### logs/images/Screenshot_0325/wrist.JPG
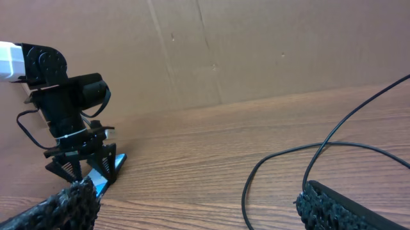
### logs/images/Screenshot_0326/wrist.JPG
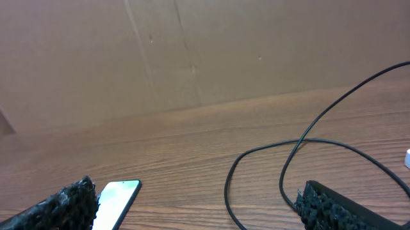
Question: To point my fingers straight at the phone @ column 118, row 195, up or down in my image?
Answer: down

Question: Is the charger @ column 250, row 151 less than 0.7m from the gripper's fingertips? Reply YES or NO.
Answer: YES

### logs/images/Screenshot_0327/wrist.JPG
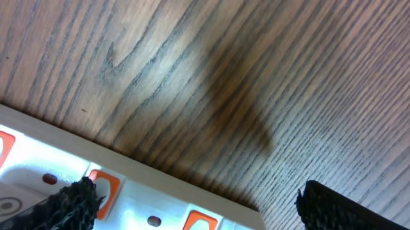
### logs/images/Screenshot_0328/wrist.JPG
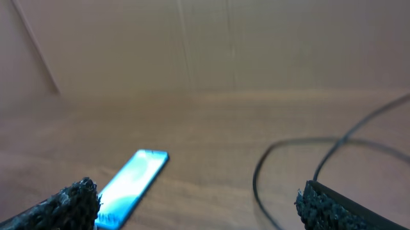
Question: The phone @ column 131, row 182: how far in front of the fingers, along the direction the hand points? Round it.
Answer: 0.20m

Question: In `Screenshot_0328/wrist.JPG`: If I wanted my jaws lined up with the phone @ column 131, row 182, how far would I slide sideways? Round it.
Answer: left: 0.12m

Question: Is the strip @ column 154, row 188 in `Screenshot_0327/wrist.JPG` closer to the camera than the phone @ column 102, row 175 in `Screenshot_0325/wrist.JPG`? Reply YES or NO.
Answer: YES

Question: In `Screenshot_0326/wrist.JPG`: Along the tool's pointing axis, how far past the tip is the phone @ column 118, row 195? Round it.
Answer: 0.20m

